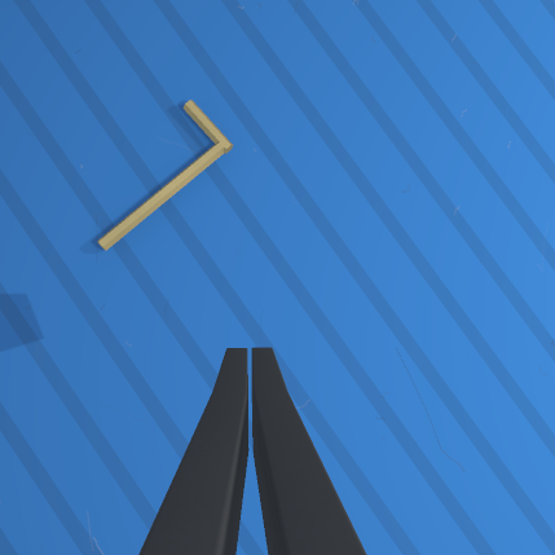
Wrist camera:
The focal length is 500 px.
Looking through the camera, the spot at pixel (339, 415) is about 8 in away.
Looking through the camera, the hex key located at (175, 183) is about 8 in away.
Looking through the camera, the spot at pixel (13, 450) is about 8 in away.
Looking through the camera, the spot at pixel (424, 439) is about 8 in away.
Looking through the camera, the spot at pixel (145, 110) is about 9 in away.
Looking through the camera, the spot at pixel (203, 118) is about 9 in away.
